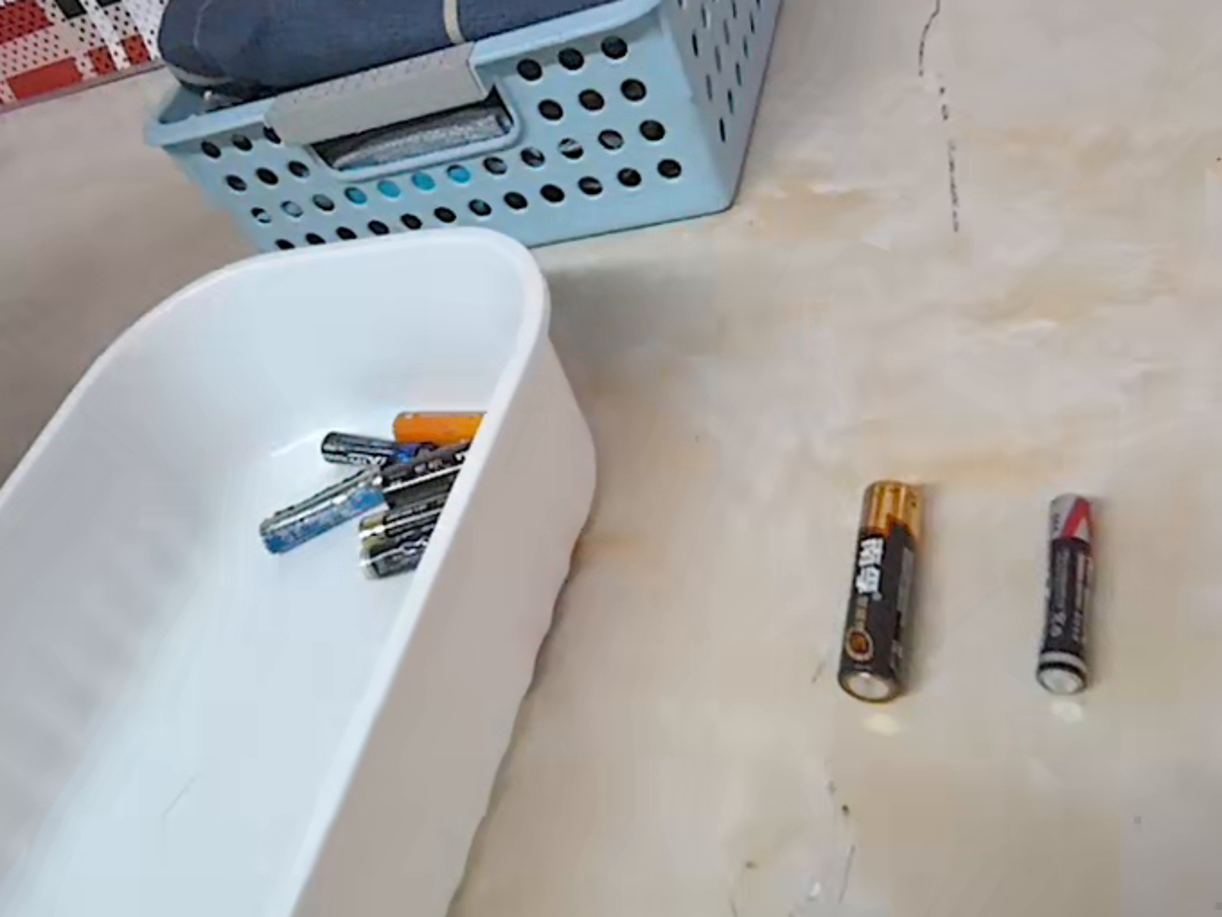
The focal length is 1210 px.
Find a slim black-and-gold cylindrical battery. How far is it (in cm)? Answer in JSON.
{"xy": [895, 507], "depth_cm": 28.6}
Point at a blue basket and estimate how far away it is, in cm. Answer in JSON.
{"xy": [559, 133], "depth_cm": 39.6}
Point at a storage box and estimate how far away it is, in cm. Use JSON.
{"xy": [153, 770], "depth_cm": 33.6}
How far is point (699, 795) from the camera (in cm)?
27.0
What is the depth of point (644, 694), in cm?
29.3
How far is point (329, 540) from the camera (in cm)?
37.2
